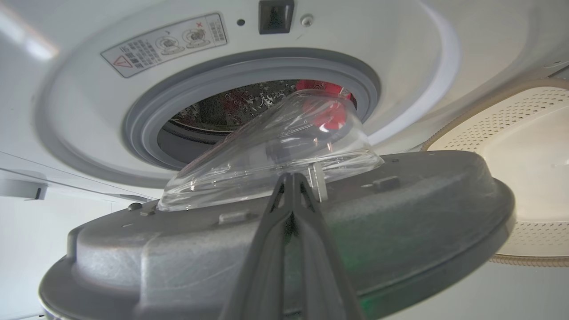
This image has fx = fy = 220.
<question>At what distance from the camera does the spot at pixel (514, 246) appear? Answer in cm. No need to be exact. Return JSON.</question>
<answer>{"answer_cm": 34}</answer>
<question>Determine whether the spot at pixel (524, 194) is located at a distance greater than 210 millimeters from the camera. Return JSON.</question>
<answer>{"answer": true}</answer>
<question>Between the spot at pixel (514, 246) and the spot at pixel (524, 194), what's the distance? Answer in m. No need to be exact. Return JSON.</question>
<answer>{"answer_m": 0.09}</answer>
